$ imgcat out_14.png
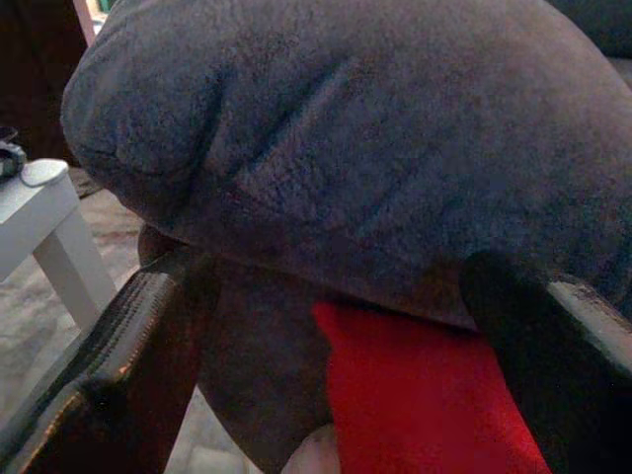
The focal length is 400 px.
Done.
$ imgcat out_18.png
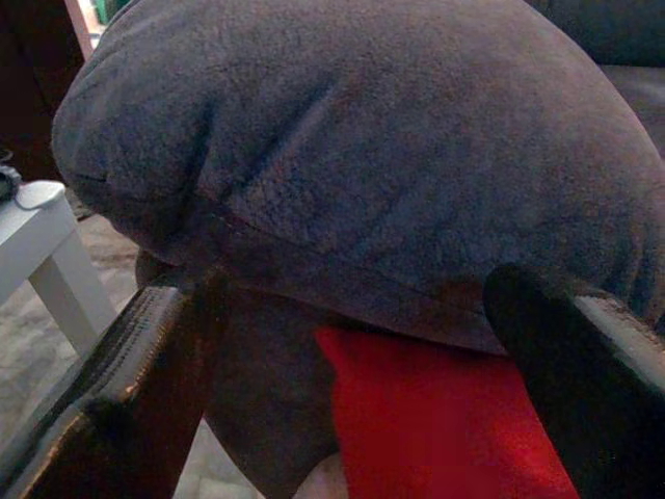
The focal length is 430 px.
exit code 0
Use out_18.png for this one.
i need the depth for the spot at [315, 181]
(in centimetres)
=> That's 11.7cm.
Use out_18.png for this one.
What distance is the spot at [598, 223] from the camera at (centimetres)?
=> I'd estimate 12.4cm.
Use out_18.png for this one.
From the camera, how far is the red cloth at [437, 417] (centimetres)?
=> It's roughly 16.4cm from the lens.
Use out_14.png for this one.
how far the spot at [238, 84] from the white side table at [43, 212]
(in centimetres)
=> 42.3cm or so.
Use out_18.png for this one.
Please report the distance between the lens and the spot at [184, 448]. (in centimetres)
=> The depth is 7.3cm.
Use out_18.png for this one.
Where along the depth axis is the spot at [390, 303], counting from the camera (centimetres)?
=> Close to 13.6cm.
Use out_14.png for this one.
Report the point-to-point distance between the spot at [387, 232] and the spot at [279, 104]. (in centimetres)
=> Best guess: 4.8cm.
